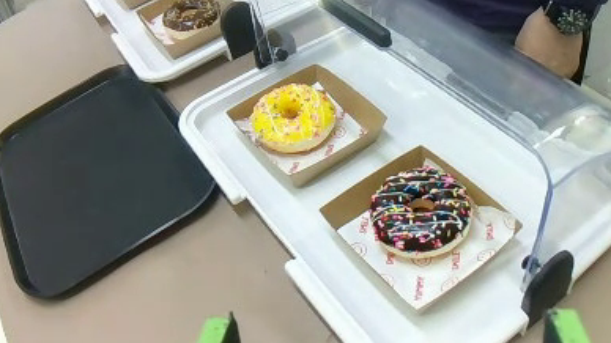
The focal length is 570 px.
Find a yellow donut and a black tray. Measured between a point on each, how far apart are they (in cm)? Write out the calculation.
Yellow donut: pixel (293, 115), depth ≈ 63.7 cm
Black tray: pixel (96, 173), depth ≈ 64.3 cm
Offset across the image ≈ 25.8 cm
Depth offset = 64.3 - 63.7 = 0.6 cm
Distance = √(offset across the image² + depth offset²) = √(25.8² + 0.6²) = 25.8 cm
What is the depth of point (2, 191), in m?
0.643
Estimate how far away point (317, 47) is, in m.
0.731
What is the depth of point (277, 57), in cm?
69.5
